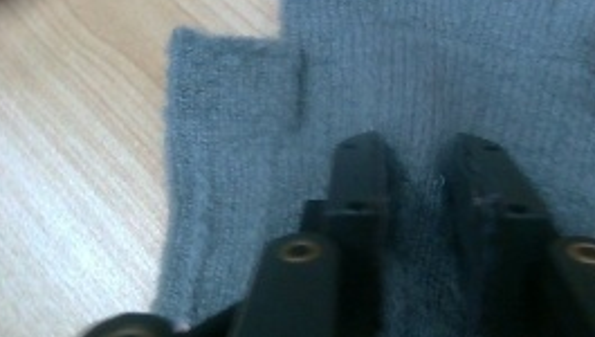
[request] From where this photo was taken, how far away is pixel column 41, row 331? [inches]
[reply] 4.6 inches.
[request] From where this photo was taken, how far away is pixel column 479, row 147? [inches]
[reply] 3.5 inches.
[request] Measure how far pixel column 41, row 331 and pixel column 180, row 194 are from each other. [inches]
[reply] 1.8 inches.
